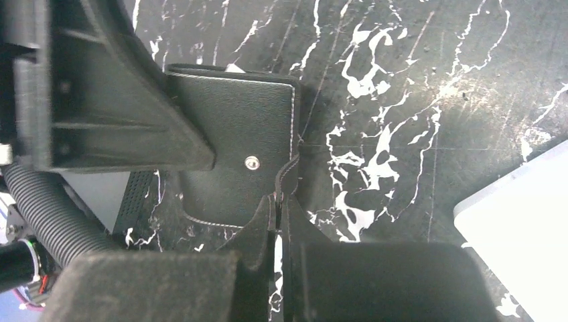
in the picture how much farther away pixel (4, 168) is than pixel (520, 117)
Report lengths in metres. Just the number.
0.187

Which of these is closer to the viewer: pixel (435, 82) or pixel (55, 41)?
pixel (55, 41)

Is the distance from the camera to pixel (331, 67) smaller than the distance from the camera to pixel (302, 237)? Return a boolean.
False

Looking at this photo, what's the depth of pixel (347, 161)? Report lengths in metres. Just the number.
0.187

